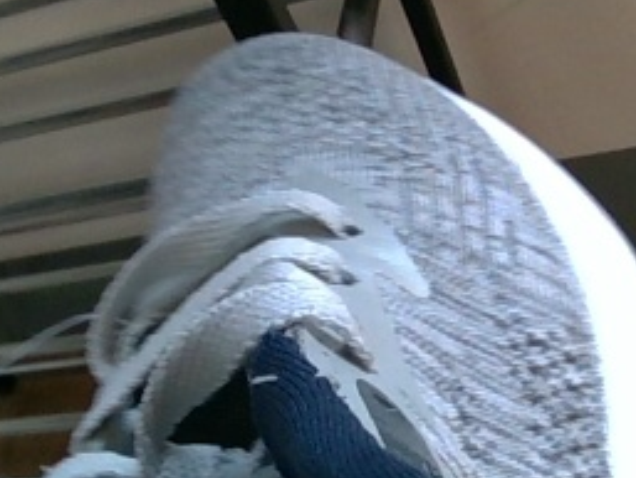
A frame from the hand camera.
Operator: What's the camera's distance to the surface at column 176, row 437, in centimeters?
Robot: It's about 11.1 centimeters away.
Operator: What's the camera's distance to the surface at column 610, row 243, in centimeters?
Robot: It's about 14.8 centimeters away.
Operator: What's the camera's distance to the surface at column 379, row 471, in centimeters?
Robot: It's about 7.6 centimeters away.
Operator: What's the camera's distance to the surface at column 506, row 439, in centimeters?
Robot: It's about 11.8 centimeters away.
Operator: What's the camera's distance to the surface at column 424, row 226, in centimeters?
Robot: It's about 14.2 centimeters away.
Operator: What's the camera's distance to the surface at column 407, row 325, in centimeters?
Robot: It's about 12.0 centimeters away.
